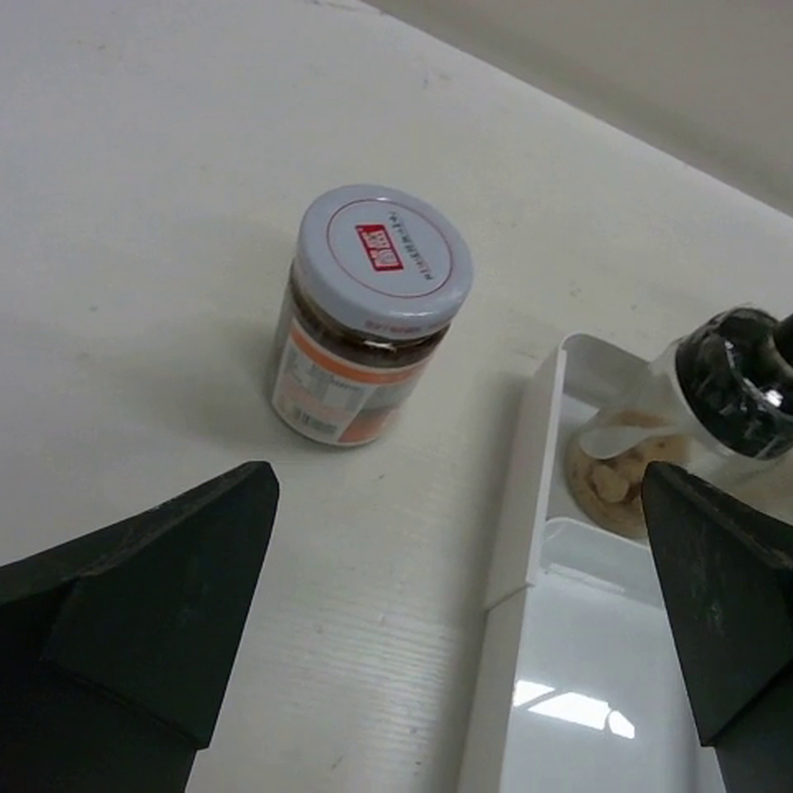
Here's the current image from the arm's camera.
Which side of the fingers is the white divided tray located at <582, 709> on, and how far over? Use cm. Right 4.7 centimetres.
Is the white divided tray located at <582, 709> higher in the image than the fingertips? No.
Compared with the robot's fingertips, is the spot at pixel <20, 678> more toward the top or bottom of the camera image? Bottom.
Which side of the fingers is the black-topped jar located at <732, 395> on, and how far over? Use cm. Right 9.8 centimetres.
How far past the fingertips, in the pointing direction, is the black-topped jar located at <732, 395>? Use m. 0.069 metres.
